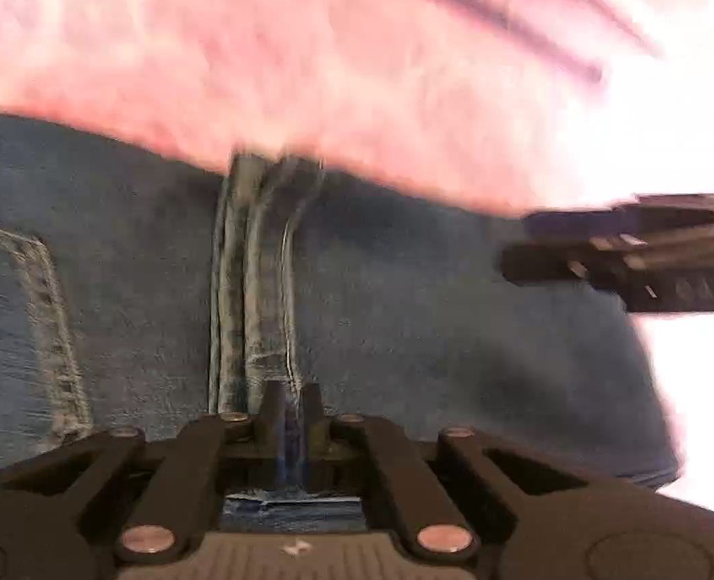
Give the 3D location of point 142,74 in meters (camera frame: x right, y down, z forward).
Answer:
(-0.111, -0.115, 0.235)

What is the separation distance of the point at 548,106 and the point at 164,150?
401 mm

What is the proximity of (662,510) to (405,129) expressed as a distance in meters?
0.30

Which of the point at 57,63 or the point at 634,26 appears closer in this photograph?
the point at 57,63

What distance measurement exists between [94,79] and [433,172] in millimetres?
212

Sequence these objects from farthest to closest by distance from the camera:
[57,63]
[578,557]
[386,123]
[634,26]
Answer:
[634,26]
[386,123]
[57,63]
[578,557]

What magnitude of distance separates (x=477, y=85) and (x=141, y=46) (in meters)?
0.28

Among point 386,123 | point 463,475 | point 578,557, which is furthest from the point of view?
point 386,123

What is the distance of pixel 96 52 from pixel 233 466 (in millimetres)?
238

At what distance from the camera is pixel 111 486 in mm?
71

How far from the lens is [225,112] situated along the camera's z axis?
0.830 ft

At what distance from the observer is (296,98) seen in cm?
28.4

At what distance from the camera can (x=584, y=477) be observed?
7.8 centimetres

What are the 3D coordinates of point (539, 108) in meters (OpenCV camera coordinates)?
(0.183, -0.177, 0.458)

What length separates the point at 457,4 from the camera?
46.6cm

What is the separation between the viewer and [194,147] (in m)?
0.23

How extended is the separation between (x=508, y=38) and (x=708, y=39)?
12.47 inches

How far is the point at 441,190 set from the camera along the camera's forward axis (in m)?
0.32

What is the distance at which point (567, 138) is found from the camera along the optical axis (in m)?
0.47

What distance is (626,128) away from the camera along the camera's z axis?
0.58m

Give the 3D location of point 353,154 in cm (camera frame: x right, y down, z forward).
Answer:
(-0.1, -7.9, 28.9)

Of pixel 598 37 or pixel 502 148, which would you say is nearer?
pixel 502 148

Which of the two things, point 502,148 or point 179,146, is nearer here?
point 179,146
